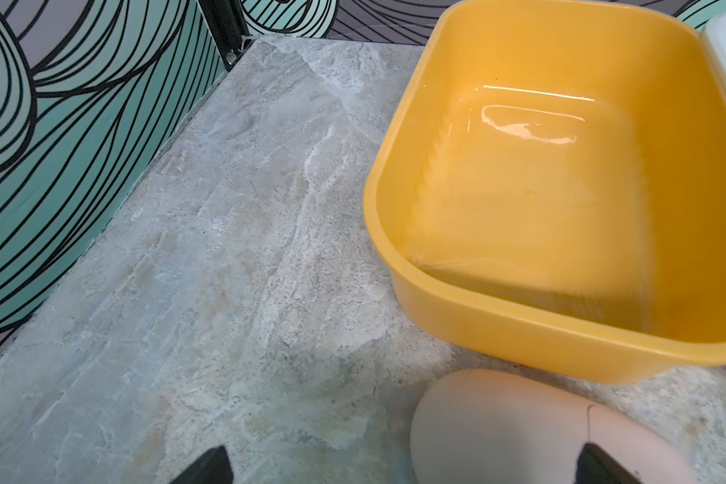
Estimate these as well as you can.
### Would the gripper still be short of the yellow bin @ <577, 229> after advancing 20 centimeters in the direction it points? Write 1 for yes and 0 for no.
0

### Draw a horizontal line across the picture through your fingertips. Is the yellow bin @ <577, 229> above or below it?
In the picture, the yellow bin @ <577, 229> is above the fingertips.

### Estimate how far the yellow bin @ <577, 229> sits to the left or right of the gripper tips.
10.7 centimeters right or so.

